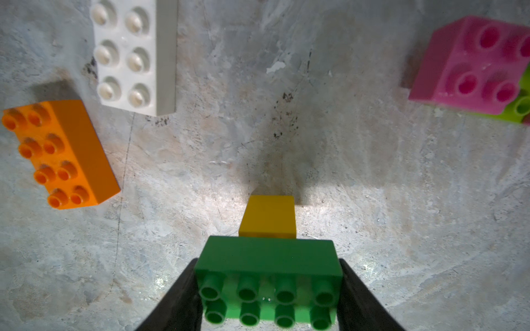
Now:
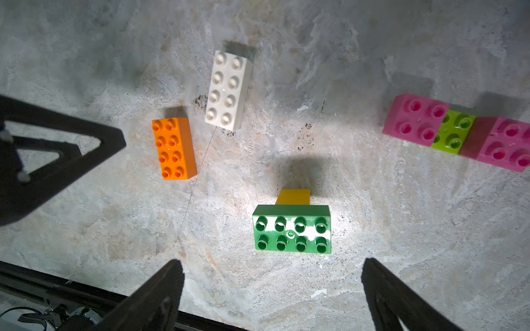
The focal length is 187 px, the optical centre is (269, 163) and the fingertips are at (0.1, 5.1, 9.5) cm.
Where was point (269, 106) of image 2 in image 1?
[219, 68]
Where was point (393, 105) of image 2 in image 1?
[430, 46]
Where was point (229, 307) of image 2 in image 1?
out of view
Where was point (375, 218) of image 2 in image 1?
[391, 223]
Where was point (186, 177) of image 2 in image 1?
[94, 201]
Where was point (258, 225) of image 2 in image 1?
[205, 289]
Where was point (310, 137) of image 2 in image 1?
[291, 115]
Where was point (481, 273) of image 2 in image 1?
[521, 272]
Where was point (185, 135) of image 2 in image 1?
[78, 131]
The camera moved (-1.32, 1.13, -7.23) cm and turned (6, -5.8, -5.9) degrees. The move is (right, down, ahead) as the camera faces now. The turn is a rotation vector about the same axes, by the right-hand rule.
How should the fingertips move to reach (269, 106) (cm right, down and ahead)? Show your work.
Same point in image 1: (219, 68)
Lens distortion: small
Without the rotation = (219, 68) rotated by (-6, 5.8, 5.9) degrees = (249, 90)
Disparity in x = 249 - 269 = -20 px
Pixels from centre = 249 - 269 = -20 px
Depth = (focal length · move right - pixels from centre · move ahead) / disparity = (187 · (-1.32) - (-20) · (-7.23)) / (-20) = (-246.84 - 144.6) / (-20) = -391.44 / (-20) = 19.6 cm
Right of the camera ≈ 0.0 cm
Down from the camera ≈ -5.5 cm
From the fingertips = (right, down, depth) - fingertips = (0.0, -5.5, 19.6) - (0.1, 5.1, 9.5) = (-0.1, -10.6, 10.1) cm
If I closed now, would that point be between the fingertips? no
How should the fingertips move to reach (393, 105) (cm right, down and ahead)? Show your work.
Same point in image 1: (430, 46)
Lens distortion: small
Without the rotation = (430, 46) rotated by (-6, 5.8, 5.9) degrees = (467, 80)
Disparity in x = 467 - 393 = 74 px
Pixels from centre = 467 - 269 = 198 px
Depth = (focal length · move right - pixels from centre · move ahead) / disparity = (187 · (-1.32) - 198 · (-7.23)) / 74 = (-246.84 - (-1431.54)) / 74 = 1184.7 / 74 = 16.0 cm
Right of the camera ≈ 10.6 cm
Down from the camera ≈ -4.6 cm
From the fingertips = (right, down, depth) - fingertips = (10.6, -4.6, 16.0) - (0.1, 5.1, 9.5) = (10.5, -9.7, 6.5) cm
If I closed now, would that point be between the fingertips? no
